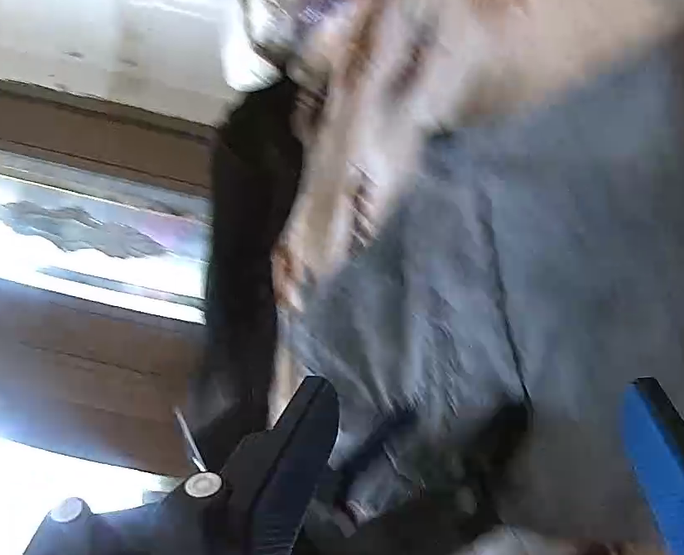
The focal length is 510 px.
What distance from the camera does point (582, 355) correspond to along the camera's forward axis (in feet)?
0.618

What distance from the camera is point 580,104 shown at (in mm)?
209

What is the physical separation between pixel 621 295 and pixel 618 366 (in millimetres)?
28

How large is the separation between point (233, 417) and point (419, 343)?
0.540 ft

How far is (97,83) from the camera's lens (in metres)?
1.319

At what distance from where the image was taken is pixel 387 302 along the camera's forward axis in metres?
0.367

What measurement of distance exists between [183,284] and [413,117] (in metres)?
1.018

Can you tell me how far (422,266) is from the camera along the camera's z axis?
33.1 cm

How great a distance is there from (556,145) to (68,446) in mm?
1246

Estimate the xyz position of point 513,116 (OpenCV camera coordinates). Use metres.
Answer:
(0.091, -0.088, 0.255)

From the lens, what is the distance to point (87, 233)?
4.101ft

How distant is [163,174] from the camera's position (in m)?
1.374

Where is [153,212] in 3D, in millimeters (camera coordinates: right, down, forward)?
(-531, -166, 1340)

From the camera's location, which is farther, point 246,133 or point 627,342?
point 246,133

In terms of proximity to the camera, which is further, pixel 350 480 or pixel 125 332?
pixel 125 332

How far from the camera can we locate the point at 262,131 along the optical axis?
90.7cm

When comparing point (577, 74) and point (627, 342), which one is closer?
point (627, 342)

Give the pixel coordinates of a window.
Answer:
(27, 227)
